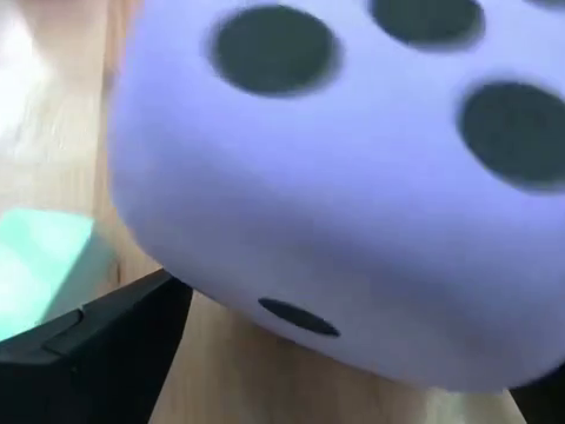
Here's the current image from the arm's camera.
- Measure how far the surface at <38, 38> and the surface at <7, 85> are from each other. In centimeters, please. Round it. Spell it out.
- Five centimetres
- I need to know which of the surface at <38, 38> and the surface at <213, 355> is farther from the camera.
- The surface at <38, 38>
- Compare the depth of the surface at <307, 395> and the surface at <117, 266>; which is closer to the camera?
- The surface at <307, 395>
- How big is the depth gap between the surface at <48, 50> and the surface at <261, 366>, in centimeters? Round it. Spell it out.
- Thirteen centimetres
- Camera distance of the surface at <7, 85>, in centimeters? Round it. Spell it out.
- Twenty-one centimetres
